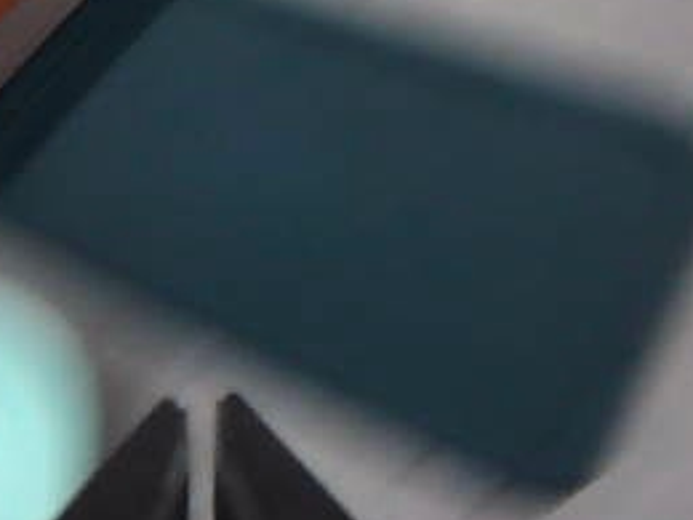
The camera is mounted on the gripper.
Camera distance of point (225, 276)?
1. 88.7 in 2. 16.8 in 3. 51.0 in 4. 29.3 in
2. 16.8 in
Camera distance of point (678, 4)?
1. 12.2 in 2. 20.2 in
2. 20.2 in
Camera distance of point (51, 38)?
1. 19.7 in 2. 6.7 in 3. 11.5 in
1. 19.7 in
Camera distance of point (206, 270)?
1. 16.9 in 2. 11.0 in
1. 16.9 in
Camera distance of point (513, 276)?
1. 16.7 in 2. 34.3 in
1. 16.7 in
